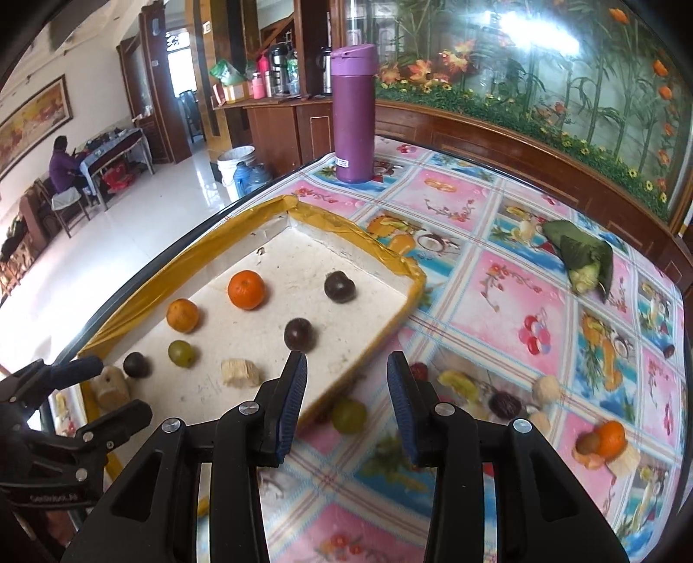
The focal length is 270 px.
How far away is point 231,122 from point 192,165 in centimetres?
145.1

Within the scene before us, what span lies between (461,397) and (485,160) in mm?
1124

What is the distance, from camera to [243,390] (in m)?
0.187

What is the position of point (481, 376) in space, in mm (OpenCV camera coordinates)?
(111, 71, 187)

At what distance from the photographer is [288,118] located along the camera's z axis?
1174mm

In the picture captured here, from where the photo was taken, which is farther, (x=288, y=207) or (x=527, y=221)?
(x=527, y=221)

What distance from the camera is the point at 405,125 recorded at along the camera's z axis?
3.442ft

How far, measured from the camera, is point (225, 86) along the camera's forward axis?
1.275 m

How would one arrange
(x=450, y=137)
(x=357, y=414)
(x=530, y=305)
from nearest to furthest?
(x=357, y=414) < (x=530, y=305) < (x=450, y=137)

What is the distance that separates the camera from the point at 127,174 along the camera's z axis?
255.8cm

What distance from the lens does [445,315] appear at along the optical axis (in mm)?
228

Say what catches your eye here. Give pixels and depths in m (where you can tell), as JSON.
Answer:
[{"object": "green grape", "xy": [348, 416], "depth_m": 0.160}, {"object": "desk", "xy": [498, 276], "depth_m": 0.257}, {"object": "orange", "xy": [610, 437]}]

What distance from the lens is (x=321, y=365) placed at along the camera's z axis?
0.200 metres

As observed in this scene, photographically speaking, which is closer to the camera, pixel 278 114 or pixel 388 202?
pixel 388 202

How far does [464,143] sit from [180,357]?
1.220 m

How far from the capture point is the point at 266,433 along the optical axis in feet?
0.230

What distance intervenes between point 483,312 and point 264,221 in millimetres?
244

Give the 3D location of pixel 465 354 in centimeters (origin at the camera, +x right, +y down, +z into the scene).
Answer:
(10.1, 5.5, 20.1)
